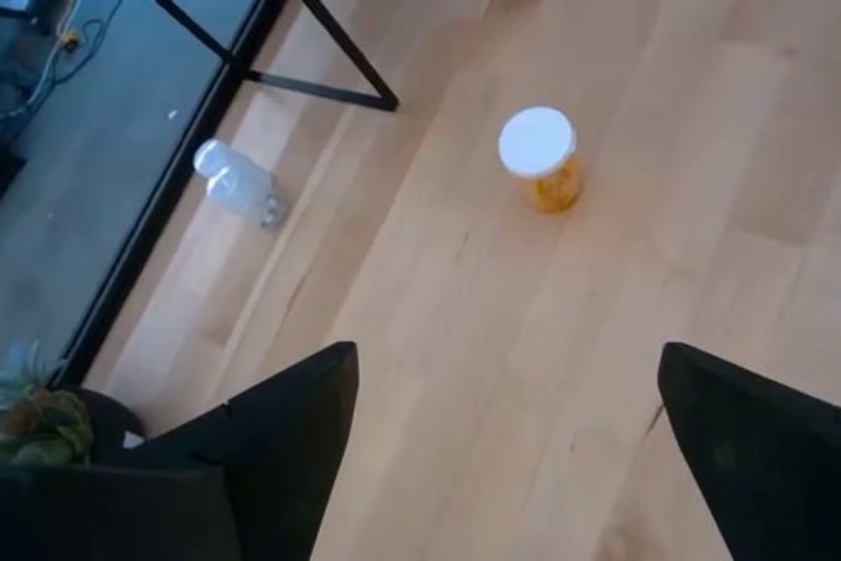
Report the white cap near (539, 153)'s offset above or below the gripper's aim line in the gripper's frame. up 27 mm
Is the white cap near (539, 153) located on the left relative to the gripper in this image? no
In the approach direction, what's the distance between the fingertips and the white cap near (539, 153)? around 212 mm
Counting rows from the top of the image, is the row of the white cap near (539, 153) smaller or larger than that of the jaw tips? smaller
